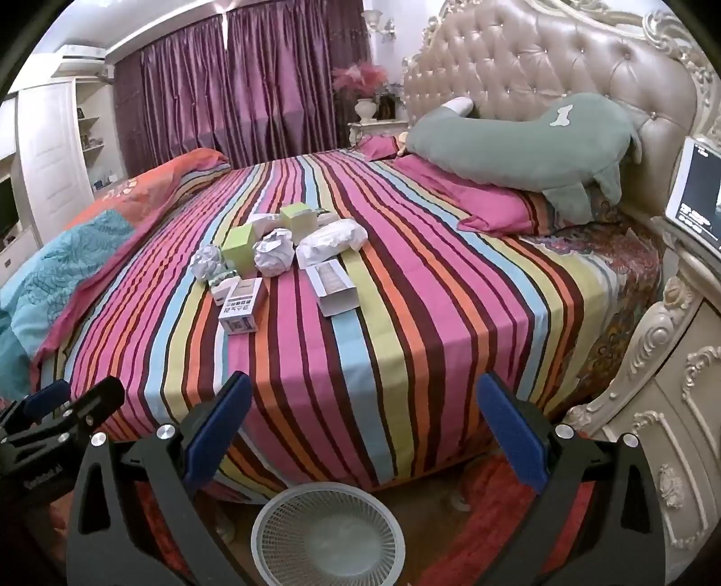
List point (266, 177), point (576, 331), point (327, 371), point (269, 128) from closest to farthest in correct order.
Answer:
point (327, 371) < point (576, 331) < point (266, 177) < point (269, 128)

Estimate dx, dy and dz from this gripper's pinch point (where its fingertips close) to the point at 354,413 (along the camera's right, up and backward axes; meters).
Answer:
(-0.015, -0.102, -0.175)

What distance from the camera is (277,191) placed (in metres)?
0.825

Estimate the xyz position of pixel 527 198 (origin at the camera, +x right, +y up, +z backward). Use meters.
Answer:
(0.317, 0.190, -0.451)

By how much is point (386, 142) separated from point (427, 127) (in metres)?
0.429

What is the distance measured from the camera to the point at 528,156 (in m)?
0.408

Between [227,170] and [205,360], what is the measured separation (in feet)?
5.106

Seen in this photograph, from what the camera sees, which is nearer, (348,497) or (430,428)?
(430,428)

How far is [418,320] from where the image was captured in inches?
12.78

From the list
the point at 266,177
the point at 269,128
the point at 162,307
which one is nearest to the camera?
the point at 162,307

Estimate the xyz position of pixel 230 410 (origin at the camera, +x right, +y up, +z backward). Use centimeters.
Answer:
(-4.9, -4.2, -8.6)

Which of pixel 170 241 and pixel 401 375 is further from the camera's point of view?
pixel 170 241

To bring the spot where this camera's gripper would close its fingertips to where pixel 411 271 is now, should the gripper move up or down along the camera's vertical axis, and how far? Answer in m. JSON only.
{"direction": "up", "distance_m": 0.071}

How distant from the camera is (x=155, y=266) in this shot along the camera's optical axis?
51.2 centimetres

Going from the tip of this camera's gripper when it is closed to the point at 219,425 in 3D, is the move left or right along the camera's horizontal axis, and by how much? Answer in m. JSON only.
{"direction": "left", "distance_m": 0.050}

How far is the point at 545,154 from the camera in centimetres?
38.2

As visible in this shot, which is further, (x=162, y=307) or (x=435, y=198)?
(x=435, y=198)

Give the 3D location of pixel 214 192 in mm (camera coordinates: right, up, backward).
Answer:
(-662, 447, -1016)

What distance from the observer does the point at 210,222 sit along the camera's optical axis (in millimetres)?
667

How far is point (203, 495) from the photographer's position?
0.372m

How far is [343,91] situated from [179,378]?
2.326 metres

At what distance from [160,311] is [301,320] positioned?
0.269m

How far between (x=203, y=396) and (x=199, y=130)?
309.7 centimetres

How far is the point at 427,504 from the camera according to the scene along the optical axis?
50.7 cm

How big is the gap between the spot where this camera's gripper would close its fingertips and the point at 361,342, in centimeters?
18.2

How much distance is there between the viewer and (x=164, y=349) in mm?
305

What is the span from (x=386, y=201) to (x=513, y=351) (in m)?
0.481
